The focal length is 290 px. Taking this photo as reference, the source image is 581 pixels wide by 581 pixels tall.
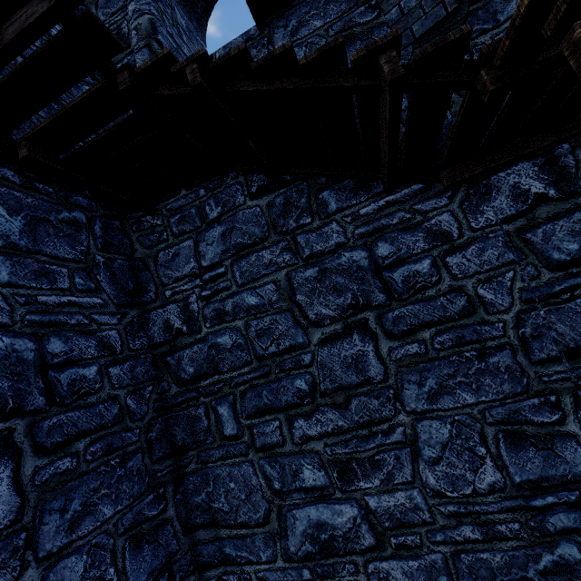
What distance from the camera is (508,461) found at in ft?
9.54

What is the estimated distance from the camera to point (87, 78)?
16.4 ft

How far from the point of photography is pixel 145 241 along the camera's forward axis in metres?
4.53

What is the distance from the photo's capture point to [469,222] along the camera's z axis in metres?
3.20

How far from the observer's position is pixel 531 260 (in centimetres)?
299

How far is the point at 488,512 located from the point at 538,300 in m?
2.19

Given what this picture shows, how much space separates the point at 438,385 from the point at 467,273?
125 centimetres

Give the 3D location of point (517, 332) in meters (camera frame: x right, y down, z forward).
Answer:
(2.33, 0.43, 2.98)

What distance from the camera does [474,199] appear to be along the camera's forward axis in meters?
3.20

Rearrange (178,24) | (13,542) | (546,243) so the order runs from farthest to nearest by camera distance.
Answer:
(178,24), (546,243), (13,542)

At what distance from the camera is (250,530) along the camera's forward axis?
3652 mm

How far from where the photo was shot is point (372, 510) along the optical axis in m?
3.25

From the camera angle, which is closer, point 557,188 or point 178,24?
point 557,188

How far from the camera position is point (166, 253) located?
4410mm

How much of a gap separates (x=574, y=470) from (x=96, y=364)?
5.14 m

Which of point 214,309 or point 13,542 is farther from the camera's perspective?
point 214,309

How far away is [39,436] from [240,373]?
2.06m

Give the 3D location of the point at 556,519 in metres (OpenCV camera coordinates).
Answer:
(2.53, 2.17, 2.76)

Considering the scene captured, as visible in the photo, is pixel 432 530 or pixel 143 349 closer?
pixel 432 530

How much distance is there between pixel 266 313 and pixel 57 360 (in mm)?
2338

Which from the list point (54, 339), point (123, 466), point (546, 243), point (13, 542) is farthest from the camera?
point (123, 466)

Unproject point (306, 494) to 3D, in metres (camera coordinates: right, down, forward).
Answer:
(0.19, 2.44, 3.48)

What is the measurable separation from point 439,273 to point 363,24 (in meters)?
3.39
